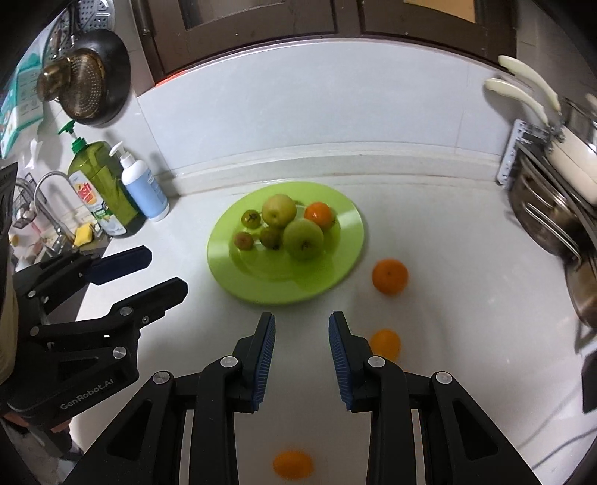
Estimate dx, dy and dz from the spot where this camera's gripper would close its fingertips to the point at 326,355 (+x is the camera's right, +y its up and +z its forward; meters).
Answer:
(0.025, -0.067, 0.096)

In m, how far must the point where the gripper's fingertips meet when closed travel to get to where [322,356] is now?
0.119

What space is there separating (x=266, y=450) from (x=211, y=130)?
1.565ft

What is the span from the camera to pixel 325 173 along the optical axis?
0.405m

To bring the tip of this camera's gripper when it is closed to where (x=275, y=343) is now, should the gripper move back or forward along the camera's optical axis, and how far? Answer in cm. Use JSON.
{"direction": "forward", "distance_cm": 11.1}

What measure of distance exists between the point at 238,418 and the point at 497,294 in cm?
35.5

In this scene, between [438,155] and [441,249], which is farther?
[438,155]

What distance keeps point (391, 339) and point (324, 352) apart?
72 mm

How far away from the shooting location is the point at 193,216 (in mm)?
398

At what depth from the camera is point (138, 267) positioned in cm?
14.6

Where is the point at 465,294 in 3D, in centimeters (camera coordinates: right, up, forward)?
(20.8, -4.8, 23.6)

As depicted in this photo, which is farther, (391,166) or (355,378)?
(391,166)

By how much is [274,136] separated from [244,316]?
0.300 metres

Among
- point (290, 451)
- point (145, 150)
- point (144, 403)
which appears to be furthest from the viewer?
point (145, 150)

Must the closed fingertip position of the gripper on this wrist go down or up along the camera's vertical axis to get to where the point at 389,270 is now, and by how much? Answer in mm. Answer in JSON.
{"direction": "up", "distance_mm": 22}

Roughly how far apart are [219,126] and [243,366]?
1.313 ft

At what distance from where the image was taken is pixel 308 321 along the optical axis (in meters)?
0.251

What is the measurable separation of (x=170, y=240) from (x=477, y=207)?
0.561 m

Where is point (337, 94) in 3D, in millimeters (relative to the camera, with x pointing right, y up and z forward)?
(56, 256, 295)

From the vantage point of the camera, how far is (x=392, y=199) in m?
0.351

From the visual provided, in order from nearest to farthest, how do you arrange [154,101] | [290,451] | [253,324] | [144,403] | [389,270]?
[144,403] → [290,451] → [389,270] → [253,324] → [154,101]

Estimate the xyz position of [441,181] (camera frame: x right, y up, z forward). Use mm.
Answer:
(270, 145, 369)

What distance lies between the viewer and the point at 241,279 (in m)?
0.281

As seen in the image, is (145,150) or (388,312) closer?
(388,312)

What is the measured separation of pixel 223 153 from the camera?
0.390 metres

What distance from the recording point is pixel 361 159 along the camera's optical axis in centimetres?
37.6

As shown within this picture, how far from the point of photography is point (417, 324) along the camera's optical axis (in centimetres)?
22.9
